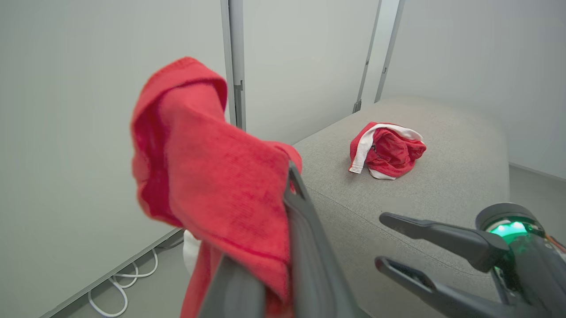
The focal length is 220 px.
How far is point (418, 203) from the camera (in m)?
0.429
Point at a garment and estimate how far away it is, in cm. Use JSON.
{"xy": [388, 146], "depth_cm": 47.6}
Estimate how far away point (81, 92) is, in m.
0.405
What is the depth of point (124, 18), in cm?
41.7
